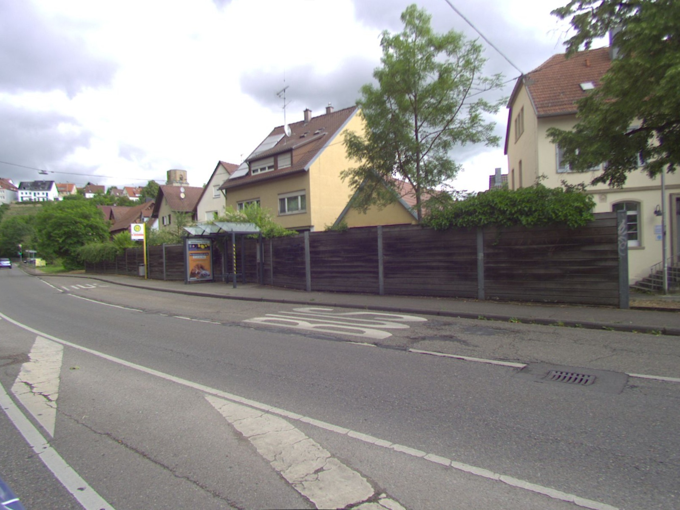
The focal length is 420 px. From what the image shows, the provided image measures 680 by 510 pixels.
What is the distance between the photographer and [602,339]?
719 centimetres

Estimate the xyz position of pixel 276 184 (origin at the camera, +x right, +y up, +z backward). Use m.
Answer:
(-4.56, 4.88, -29.80)

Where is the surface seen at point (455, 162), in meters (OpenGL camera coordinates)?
(3.38, 2.67, -12.75)

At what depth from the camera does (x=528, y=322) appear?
8.75m

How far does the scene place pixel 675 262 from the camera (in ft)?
67.5

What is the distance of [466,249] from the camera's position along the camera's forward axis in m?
11.5

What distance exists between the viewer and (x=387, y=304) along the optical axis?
36.8ft

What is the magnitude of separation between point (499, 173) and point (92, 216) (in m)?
44.2

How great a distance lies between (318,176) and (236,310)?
1788 cm

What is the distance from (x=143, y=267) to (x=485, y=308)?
22309mm

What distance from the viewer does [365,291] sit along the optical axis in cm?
1351

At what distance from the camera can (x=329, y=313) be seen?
10.8 meters

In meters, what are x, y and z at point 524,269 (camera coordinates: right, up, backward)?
(4.51, -0.35, -10.72)

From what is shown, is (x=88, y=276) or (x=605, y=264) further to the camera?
(x=88, y=276)

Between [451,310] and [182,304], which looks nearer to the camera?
[451,310]

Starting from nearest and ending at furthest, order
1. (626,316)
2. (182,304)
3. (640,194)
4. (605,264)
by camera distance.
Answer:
(626,316), (605,264), (182,304), (640,194)

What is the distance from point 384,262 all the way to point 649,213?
606 inches

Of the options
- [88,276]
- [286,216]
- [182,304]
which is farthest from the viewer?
[88,276]

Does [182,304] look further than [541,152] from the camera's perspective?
No

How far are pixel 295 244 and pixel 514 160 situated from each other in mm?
19613

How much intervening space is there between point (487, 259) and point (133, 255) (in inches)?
1008

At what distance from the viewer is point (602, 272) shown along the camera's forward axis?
979 cm

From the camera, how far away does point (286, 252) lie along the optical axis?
644 inches
